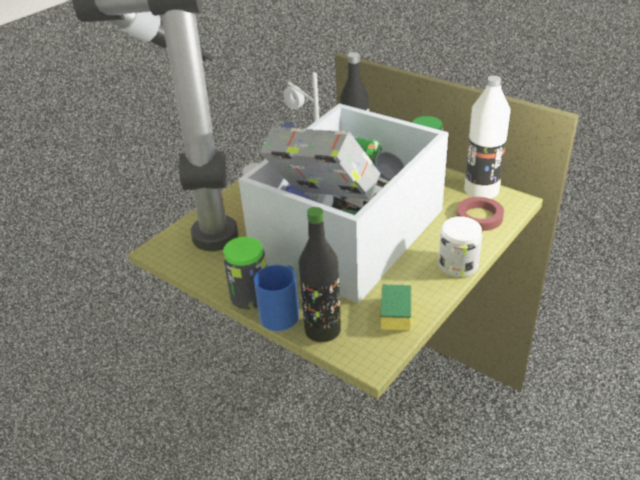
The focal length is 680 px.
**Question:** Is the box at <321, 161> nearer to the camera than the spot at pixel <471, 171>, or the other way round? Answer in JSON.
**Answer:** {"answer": "box at <321, 161>"}

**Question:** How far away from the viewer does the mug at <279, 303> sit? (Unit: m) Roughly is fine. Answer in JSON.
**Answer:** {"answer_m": 1.4}

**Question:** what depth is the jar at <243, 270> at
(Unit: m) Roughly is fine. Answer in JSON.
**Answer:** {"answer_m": 1.4}

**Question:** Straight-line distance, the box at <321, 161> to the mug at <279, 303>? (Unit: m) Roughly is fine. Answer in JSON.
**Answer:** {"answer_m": 0.3}

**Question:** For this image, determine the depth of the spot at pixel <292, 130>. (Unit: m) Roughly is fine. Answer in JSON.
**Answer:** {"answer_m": 1.4}

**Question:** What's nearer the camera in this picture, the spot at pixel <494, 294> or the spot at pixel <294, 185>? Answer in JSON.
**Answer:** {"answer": "spot at pixel <294, 185>"}

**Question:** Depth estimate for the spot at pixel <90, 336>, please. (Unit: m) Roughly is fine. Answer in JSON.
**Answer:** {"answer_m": 2.6}

